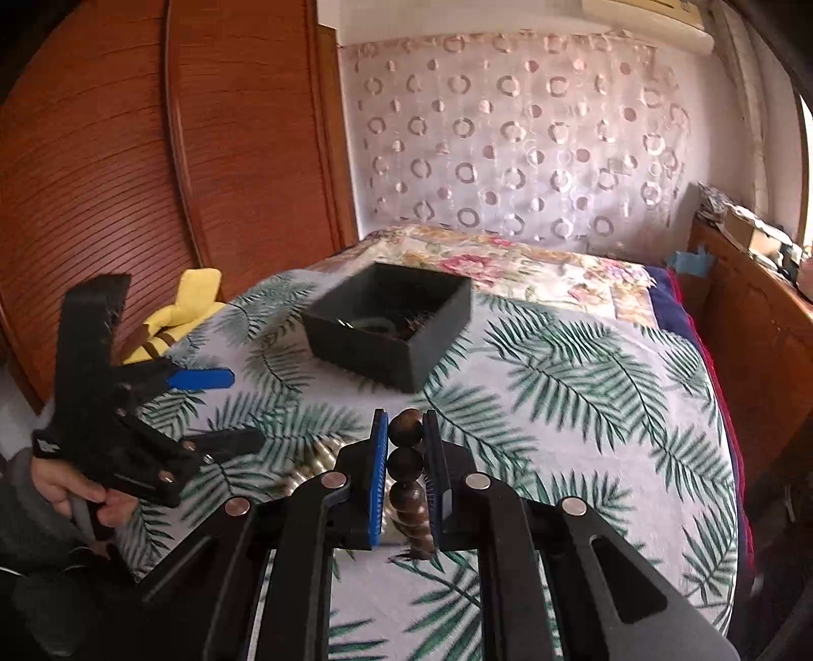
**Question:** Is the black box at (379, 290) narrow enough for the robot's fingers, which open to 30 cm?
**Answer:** yes

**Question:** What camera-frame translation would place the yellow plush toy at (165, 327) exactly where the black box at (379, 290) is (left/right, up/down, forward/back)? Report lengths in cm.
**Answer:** right: 54.3 cm, up: 2.6 cm and back: 20.9 cm

